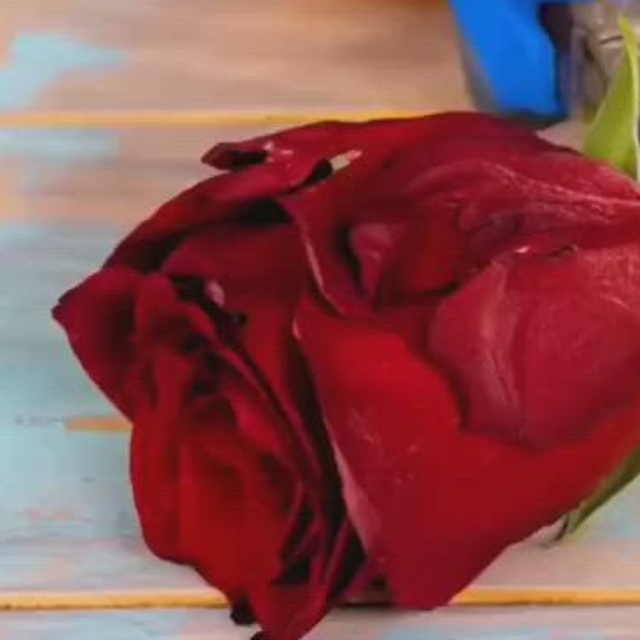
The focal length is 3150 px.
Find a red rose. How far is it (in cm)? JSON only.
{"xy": [377, 356], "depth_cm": 34.3}
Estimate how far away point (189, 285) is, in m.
0.359
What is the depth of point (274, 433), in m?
0.351
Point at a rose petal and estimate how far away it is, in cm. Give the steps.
Position in the image: (438, 462)
Edges: (299, 337), (553, 518)
Size in the image = sqrt((553 - 299)^2 + (518 - 337)^2) = 312 px
Actual size: about 3.5 cm
Distance = focal length * actual size / size in the image = 3150 * 3.5 / 312 = 35.3 cm
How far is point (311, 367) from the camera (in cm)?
34.6
